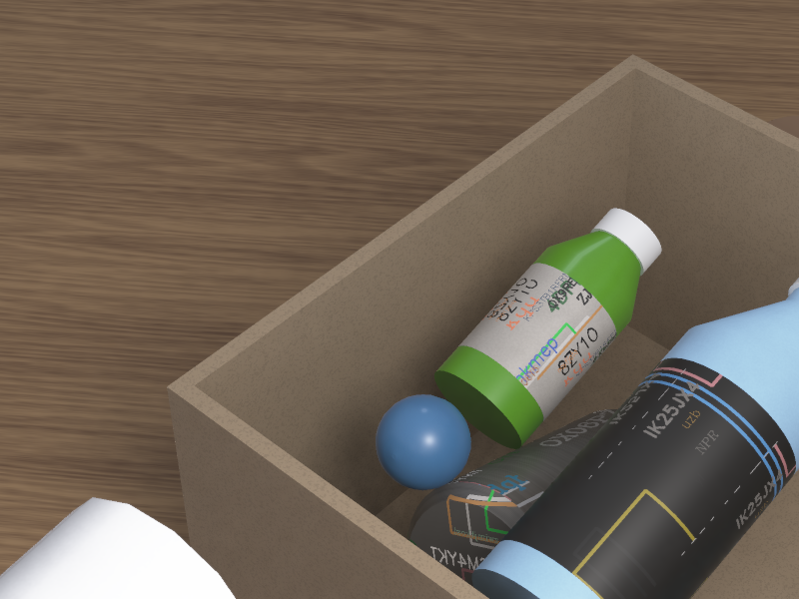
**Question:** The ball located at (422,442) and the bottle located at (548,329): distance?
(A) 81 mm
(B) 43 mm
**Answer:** A

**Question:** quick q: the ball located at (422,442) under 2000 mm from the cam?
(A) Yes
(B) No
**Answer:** A

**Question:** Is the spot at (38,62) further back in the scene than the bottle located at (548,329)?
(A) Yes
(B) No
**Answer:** A

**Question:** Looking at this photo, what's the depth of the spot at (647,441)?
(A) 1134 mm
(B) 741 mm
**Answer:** B

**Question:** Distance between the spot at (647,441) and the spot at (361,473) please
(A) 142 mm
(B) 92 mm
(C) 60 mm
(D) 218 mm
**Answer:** D

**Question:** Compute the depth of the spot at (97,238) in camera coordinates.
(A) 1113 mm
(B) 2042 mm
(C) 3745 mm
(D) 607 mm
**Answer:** A

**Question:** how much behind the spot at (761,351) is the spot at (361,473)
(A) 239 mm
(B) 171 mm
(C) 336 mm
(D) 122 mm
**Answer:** B

